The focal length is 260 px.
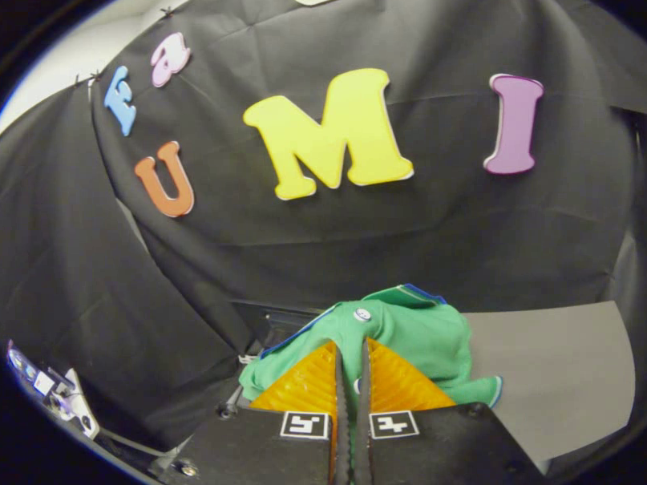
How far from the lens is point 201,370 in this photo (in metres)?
1.214

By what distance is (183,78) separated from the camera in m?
0.560

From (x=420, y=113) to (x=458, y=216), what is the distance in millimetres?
304

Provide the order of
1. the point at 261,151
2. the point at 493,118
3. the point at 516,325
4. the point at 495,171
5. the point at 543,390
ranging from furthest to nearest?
the point at 261,151, the point at 495,171, the point at 493,118, the point at 516,325, the point at 543,390

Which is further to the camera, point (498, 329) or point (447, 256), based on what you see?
point (447, 256)

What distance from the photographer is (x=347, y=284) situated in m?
0.846

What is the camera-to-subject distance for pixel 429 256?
2.235 ft

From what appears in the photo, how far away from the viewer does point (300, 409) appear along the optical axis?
0.240ft

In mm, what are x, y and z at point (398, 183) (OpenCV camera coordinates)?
(177, -163, 583)

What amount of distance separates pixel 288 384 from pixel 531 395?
0.323 metres

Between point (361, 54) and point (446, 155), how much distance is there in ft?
1.107

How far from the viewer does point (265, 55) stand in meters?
0.465

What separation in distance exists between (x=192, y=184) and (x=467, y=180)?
0.849 meters

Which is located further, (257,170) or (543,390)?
(257,170)

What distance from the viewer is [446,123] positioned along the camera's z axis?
0.456 m

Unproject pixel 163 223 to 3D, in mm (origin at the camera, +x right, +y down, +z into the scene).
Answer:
(-722, -94, 986)

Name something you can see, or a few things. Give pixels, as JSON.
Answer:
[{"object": "green garment", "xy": [425, 333]}, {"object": "flat grey sheet", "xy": [557, 373]}, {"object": "small pale button", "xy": [361, 314]}]

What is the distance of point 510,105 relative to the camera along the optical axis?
1.211 feet
